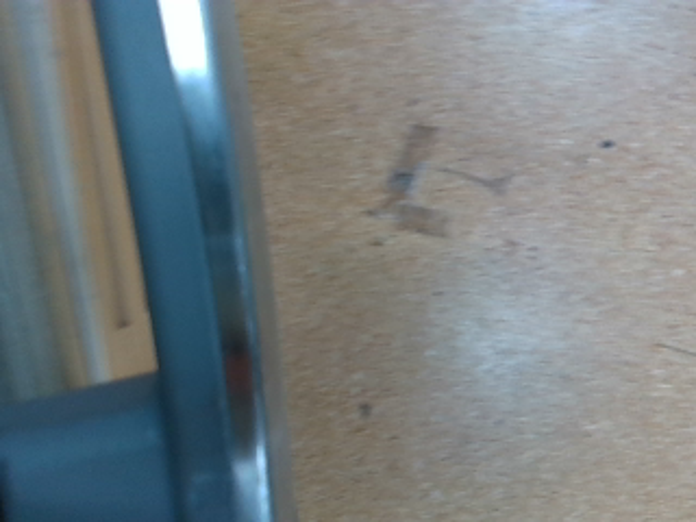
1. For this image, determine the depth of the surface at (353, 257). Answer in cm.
Maybe 28.7 centimeters.
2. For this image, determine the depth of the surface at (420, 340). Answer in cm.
Maybe 29.1 centimeters.
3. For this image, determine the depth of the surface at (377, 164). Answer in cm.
Maybe 27.9 centimeters.
